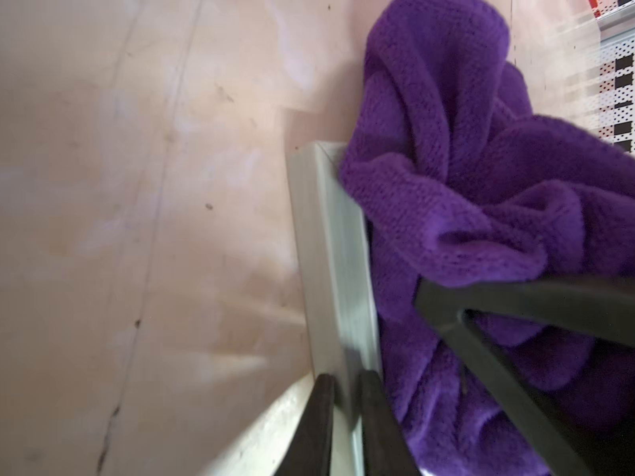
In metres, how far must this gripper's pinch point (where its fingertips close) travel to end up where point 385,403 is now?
0.02

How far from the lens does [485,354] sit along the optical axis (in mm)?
79

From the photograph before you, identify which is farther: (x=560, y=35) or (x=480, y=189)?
(x=560, y=35)

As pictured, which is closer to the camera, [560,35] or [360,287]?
[360,287]

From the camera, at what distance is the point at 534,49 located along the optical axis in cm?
23.0

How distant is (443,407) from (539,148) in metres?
0.09

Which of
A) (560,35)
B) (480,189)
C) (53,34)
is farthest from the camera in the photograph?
(560,35)

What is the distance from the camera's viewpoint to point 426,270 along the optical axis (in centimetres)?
7.3

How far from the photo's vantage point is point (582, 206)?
2.74 inches

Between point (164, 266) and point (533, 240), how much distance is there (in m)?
0.10

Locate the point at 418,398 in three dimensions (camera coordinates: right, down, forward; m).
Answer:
(0.038, 0.057, 0.098)

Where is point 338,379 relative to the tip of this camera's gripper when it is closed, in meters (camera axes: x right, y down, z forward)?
(-0.002, -0.005, -0.005)

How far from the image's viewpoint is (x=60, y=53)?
6.5cm

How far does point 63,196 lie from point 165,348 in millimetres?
42

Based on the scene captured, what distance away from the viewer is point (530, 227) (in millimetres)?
70

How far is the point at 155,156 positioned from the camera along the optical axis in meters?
0.07

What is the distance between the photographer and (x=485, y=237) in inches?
2.89

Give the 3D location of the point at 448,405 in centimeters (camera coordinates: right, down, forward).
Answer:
(4.9, 5.8, 9.5)

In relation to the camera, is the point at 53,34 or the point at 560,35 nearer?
the point at 53,34

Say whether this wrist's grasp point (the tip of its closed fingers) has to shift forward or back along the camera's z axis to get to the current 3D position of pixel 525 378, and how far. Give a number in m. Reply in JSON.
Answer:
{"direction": "back", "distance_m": 0.019}

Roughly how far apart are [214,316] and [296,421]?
5.1 centimetres

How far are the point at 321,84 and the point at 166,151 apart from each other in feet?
0.19

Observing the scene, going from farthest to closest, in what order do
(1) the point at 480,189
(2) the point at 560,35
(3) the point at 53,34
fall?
(2) the point at 560,35 > (1) the point at 480,189 > (3) the point at 53,34

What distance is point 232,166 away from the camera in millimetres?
85

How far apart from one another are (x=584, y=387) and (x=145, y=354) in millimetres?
123

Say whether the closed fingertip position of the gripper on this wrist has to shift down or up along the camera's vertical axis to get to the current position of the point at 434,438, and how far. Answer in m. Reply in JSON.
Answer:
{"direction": "down", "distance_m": 0.023}

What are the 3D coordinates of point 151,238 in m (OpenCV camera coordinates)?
(-0.043, 0.000, 0.075)
